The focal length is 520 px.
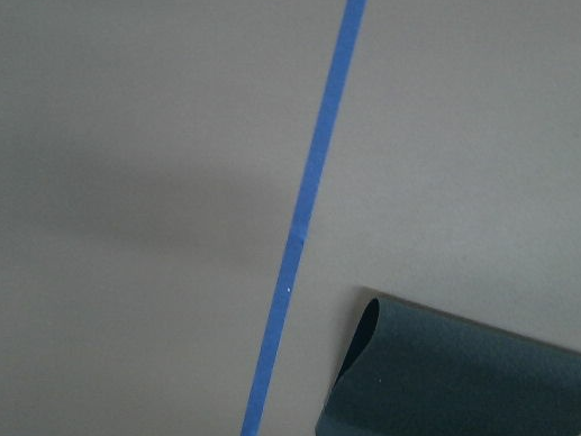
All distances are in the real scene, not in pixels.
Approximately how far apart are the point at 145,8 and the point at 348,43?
108 millimetres

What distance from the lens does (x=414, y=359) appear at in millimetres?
298

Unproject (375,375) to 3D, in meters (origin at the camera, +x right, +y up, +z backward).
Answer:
(0.050, -0.092, -0.305)

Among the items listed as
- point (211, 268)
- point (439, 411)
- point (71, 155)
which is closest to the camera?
point (71, 155)

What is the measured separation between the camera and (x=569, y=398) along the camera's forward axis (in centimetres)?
31.3

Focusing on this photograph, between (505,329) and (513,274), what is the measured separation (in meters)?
0.036

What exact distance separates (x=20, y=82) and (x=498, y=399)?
322 millimetres

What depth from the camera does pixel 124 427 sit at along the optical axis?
30.9 centimetres

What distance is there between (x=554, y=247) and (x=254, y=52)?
0.214 metres

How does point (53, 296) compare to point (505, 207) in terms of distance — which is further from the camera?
point (505, 207)

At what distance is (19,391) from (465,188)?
0.932ft

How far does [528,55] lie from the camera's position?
0.292 metres

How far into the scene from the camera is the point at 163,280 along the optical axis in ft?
0.966

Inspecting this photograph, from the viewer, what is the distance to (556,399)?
31.3 cm

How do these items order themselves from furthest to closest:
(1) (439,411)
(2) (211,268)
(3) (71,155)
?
(1) (439,411) → (2) (211,268) → (3) (71,155)

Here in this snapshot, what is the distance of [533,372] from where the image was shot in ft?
1.002

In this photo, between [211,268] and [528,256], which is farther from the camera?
[528,256]

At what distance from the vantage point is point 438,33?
0.284 metres

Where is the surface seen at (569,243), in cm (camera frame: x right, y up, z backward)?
(17.0, -1.5, -31.9)

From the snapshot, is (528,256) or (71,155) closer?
(71,155)

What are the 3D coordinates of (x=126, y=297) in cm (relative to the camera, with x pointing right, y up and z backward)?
(-9.3, -4.5, -29.4)

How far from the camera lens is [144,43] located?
0.268 meters

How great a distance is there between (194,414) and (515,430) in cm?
19.8
